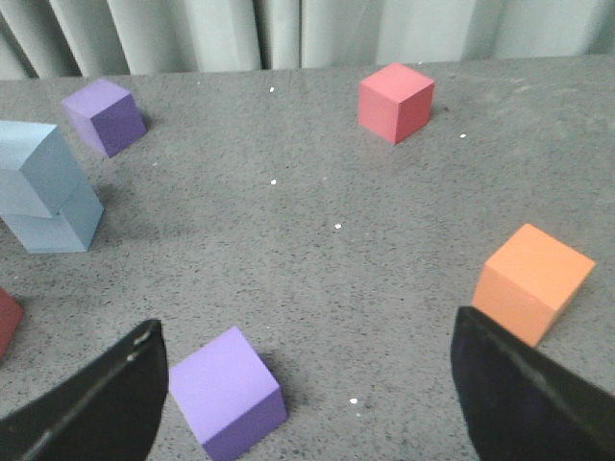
> Is it untrue that the purple cube @ (228, 392) is not right of the orange cube @ (531, 280)? Return JSON.
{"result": "no"}
> After rotating this photo by 180 degrees, is the purple cube @ (228, 392) to the left or right of the orange cube @ (531, 280)? Return JSON.
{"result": "right"}
